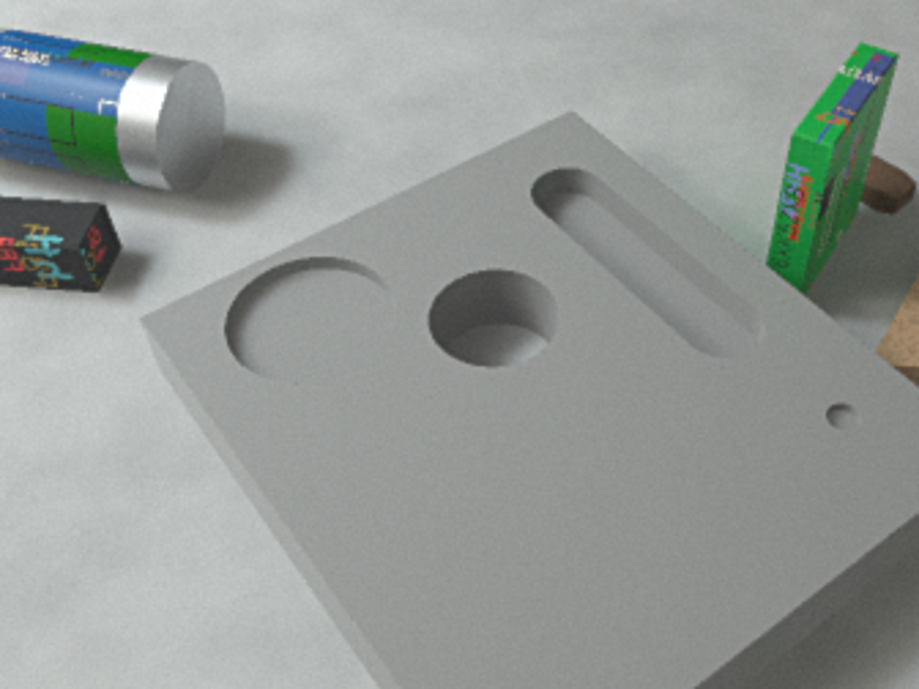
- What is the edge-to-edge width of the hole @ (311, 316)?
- 52 millimeters
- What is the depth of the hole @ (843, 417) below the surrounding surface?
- 3 millimeters
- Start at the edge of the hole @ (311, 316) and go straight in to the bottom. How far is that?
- 6 millimeters
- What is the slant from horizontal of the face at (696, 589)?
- 0 degrees
